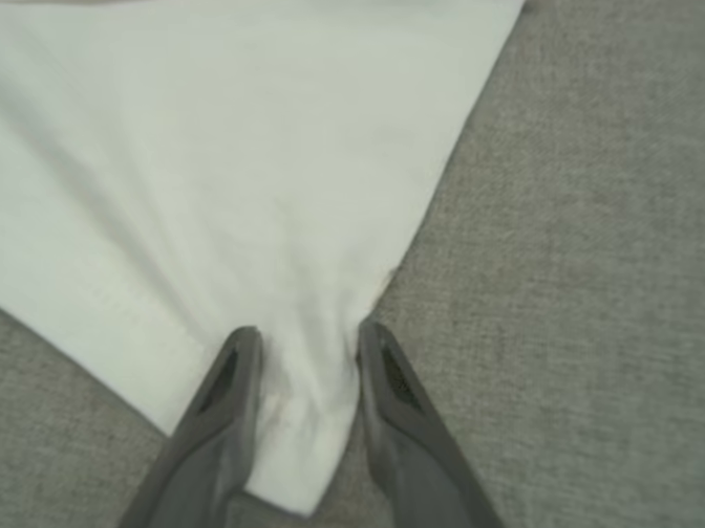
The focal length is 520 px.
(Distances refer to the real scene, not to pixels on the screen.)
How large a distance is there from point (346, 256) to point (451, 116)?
0.126 feet

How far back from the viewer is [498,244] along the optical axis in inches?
3.96

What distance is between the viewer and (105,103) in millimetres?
110

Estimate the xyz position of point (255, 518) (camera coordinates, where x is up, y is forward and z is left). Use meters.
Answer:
(-0.044, 0.084, 0.016)

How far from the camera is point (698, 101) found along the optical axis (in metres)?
0.114

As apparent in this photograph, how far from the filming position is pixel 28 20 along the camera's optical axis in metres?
0.118

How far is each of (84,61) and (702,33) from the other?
0.138 meters

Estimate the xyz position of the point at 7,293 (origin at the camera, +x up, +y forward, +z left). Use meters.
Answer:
(-0.006, 0.094, 0.068)

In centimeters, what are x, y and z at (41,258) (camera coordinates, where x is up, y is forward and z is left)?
(0.1, 9.6, 6.2)

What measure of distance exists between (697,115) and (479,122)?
0.043 m

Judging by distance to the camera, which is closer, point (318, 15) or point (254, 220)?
point (254, 220)

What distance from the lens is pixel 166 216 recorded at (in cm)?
9.9

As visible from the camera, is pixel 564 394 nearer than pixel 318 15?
Yes

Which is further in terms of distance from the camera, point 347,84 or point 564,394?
point 347,84

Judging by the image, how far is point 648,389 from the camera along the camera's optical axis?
90 millimetres

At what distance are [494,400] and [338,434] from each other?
0.027 meters

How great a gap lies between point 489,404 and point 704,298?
43 mm

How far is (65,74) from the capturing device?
4.39 inches

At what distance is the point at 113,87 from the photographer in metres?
0.112

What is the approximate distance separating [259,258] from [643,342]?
0.069 metres

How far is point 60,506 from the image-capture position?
0.084m
